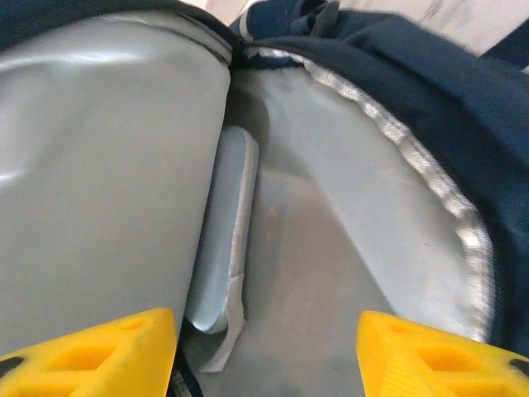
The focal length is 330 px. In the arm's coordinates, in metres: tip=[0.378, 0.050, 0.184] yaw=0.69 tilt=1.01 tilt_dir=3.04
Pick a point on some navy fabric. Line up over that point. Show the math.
Navy fabric: pixel (511, 50)
Spot straight below the gripper: (420, 305)
Error right in the picture ≈ 0.042 m
Error up in the picture ≈ 0.150 m
Picture right, in the arm's axes = (cos(yaw), sin(yaw)) = (cos(0.69), sin(0.69)) = (0.771, 0.637)
Picture up, in the arm's axes = (-sin(yaw), cos(yaw)) = (-0.637, 0.771)
Move = error right × picture right + error up × picture up = 0.042 × (0.771, 0.637) + 0.150 × (-0.637, 0.771) = (-0.063, 0.142) m
Target = tip + move = (0.378, 0.050) + (-0.063, 0.142) = (0.315, 0.192) m
Length of the move = √((-0.063)² + 0.142²) = 0.155 m
Lined up before moving (within 0.02 m)? 0.155 ≥ 0.02, so no
